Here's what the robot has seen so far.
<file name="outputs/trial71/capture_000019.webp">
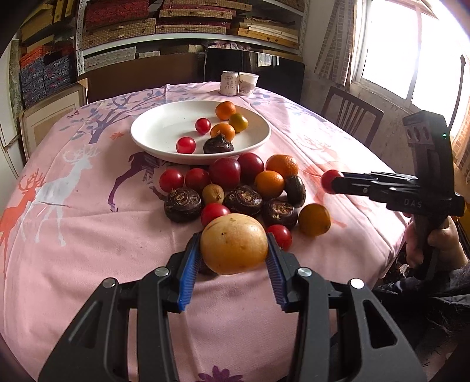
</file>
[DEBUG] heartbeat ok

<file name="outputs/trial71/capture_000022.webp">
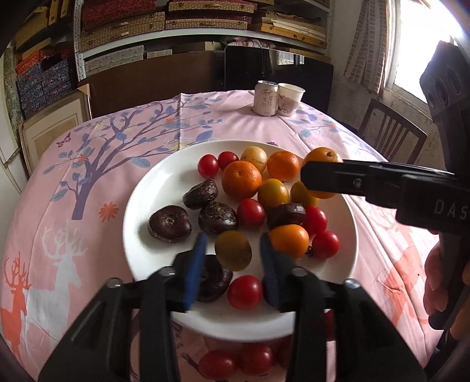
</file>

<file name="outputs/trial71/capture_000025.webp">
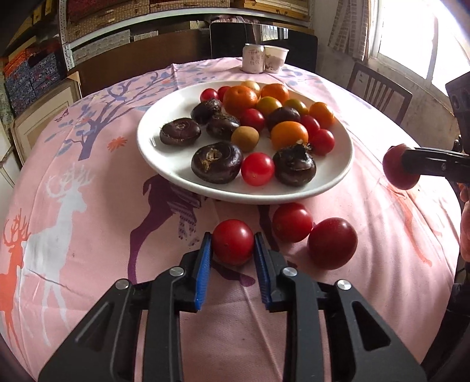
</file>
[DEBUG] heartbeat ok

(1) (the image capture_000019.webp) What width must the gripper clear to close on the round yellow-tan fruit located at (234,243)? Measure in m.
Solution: 0.041
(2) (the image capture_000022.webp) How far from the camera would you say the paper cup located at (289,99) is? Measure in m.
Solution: 0.413
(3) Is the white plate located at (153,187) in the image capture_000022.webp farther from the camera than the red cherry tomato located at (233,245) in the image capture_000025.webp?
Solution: yes
